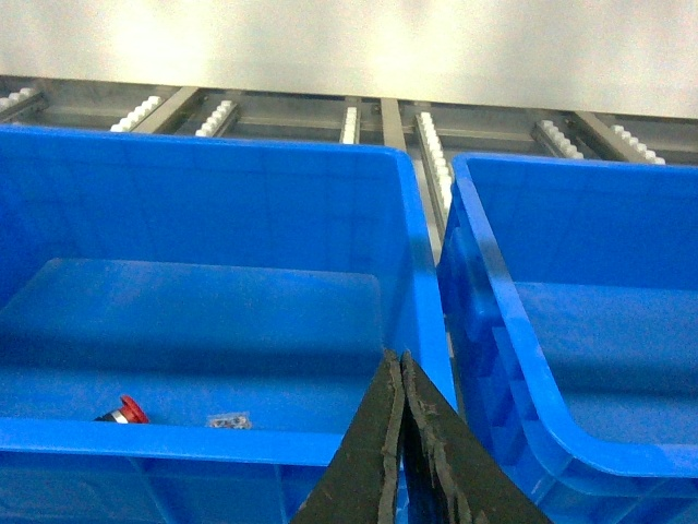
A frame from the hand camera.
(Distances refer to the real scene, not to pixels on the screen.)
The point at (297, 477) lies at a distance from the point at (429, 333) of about 0.101 m.
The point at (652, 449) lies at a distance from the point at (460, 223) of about 0.220 m.
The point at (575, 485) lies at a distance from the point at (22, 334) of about 0.499 m.
